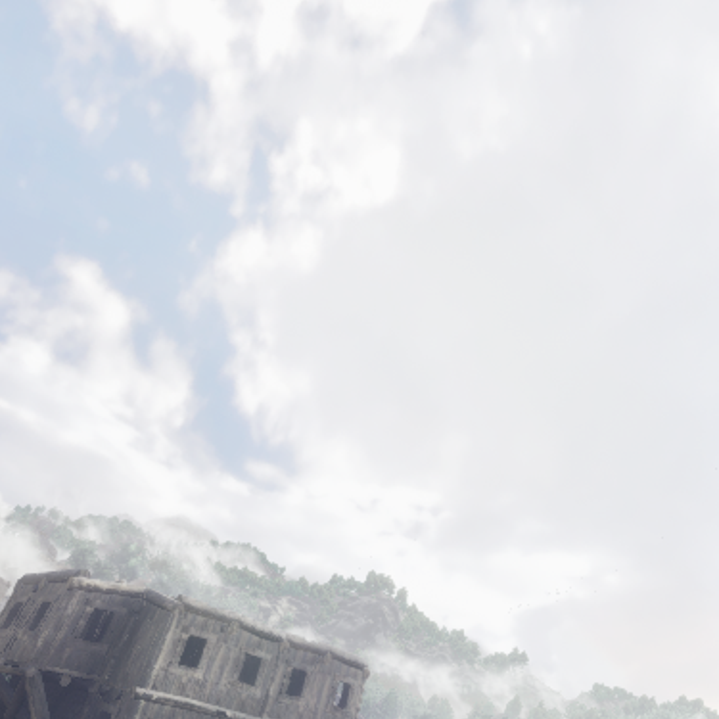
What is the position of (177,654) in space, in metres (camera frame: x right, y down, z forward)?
(-5.58, 9.58, 19.49)

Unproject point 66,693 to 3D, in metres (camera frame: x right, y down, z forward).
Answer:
(-9.56, 11.41, 20.98)

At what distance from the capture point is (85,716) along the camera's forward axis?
62.9 feet

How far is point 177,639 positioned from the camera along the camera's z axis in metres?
19.7

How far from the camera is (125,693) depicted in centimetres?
1886

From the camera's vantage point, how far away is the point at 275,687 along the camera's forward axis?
2144 centimetres

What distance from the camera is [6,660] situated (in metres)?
18.4

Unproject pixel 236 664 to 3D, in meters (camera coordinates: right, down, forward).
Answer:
(-4.04, 10.69, 20.76)

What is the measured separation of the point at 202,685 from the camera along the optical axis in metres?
19.7

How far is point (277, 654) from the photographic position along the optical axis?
21895 millimetres

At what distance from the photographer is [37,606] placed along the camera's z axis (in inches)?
835

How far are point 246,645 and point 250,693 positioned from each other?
5.17 feet

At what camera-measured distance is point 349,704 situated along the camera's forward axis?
23.2 meters

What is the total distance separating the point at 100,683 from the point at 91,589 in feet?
9.61

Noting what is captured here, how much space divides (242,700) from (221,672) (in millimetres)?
1341
